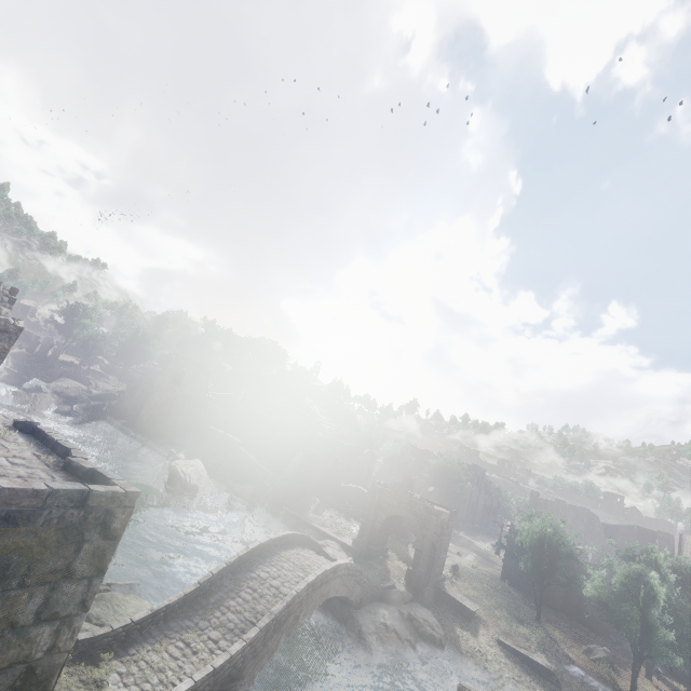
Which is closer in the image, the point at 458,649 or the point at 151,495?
the point at 458,649

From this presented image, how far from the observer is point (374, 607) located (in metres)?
22.1

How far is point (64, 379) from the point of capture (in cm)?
5553

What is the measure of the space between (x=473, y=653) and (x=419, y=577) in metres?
6.13

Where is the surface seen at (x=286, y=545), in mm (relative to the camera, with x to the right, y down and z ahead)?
(-3491, 11884, 20500)

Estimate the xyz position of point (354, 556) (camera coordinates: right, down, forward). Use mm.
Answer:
(819, 18834, 30828)

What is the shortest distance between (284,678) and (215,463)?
2968 centimetres

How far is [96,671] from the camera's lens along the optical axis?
38.2ft

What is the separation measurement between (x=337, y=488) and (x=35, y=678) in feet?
142

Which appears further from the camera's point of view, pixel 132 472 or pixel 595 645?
pixel 132 472

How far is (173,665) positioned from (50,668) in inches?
355

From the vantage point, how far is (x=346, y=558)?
90.1ft

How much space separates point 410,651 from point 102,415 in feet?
161

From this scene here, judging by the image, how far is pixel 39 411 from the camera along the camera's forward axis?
43031 millimetres

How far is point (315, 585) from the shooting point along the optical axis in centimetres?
1678

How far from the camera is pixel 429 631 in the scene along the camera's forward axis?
73.6ft

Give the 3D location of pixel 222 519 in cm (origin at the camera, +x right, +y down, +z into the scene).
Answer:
(-1137, 1618, 3206)

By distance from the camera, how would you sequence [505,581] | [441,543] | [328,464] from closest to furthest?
[441,543]
[505,581]
[328,464]

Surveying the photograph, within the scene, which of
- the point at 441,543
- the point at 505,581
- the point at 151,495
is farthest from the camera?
the point at 505,581

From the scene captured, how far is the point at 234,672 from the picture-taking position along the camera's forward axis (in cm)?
1290

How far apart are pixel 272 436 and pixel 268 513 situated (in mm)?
19512

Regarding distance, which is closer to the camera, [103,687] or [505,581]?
[103,687]

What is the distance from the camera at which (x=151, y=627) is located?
1393cm
